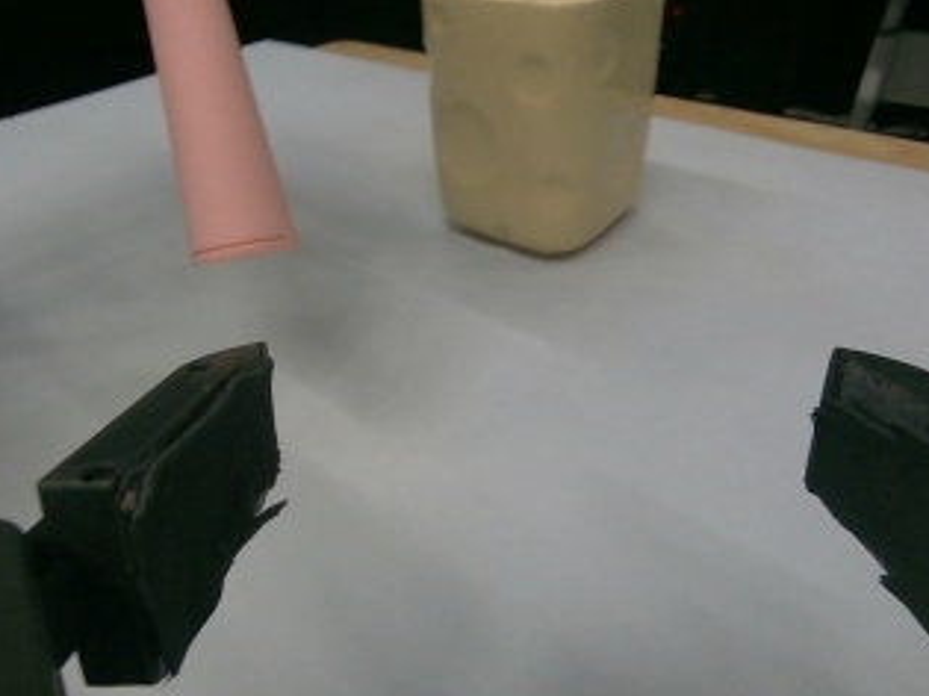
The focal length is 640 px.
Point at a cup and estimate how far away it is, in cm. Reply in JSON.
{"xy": [544, 110], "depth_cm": 25.1}
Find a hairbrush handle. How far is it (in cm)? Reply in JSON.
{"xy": [222, 137], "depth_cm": 16.8}
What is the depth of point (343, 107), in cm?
48.1
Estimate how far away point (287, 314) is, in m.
0.28
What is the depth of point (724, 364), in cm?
23.9
